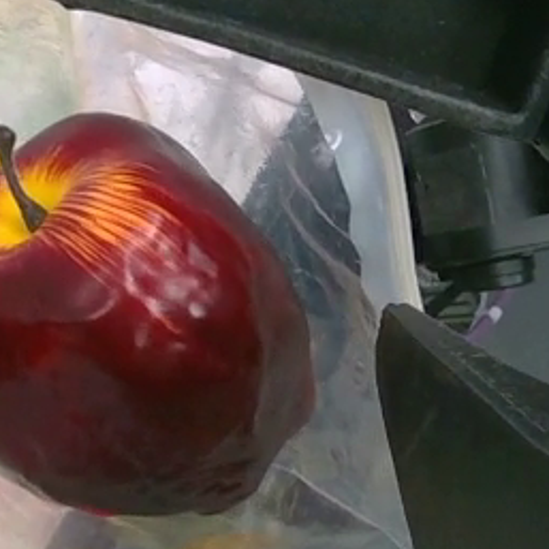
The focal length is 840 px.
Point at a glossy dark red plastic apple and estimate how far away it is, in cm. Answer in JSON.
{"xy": [114, 342], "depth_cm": 14.0}
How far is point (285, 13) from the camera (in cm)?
13.3
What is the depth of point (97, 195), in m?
0.150
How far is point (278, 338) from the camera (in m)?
0.154
